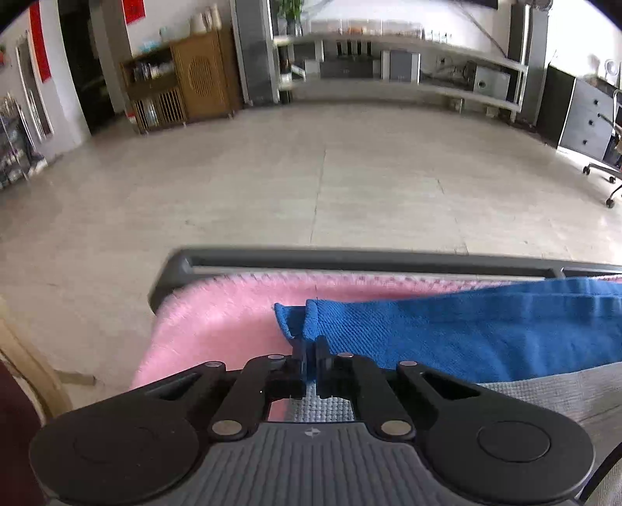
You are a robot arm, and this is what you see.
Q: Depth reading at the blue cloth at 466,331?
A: 6.3 in
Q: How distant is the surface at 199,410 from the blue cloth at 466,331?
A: 6.2 in
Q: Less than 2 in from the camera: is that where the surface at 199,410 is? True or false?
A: false
